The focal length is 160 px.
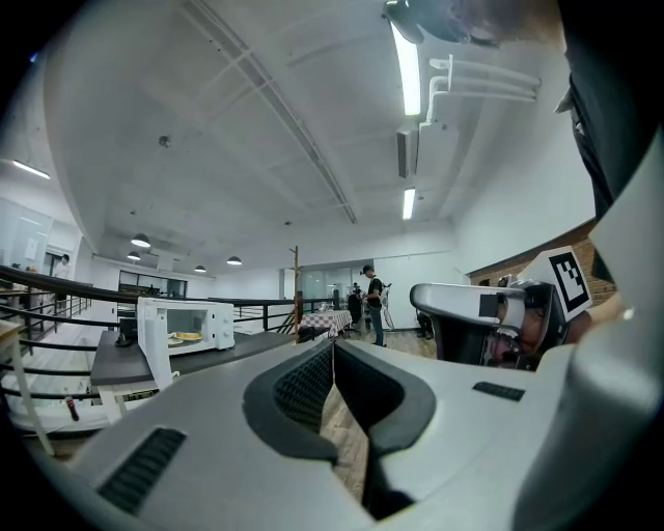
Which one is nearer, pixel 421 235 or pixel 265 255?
pixel 421 235

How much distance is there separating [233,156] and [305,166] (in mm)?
1429

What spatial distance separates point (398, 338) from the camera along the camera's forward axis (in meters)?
3.479

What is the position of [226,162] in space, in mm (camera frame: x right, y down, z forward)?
(-2099, -2075, 2458)

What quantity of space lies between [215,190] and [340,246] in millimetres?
3900

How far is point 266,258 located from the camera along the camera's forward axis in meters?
5.650

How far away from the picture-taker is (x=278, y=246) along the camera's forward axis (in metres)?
5.567

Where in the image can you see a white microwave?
[186,328]

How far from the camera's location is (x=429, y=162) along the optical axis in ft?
7.734

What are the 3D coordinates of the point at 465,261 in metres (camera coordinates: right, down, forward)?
(3.612, -0.109, 3.511)

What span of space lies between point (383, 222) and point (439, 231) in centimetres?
174.5

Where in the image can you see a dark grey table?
[136, 361]

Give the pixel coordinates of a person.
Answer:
(374, 304)

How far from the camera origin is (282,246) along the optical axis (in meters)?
5.532

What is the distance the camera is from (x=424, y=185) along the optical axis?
9.818ft

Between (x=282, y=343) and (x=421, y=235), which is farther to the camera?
(x=421, y=235)

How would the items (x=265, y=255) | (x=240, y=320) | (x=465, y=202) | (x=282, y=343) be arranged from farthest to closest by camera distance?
(x=265, y=255), (x=465, y=202), (x=240, y=320), (x=282, y=343)

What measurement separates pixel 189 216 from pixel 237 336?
16.803ft

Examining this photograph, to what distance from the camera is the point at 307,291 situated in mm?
6442

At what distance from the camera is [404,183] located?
10.241 feet
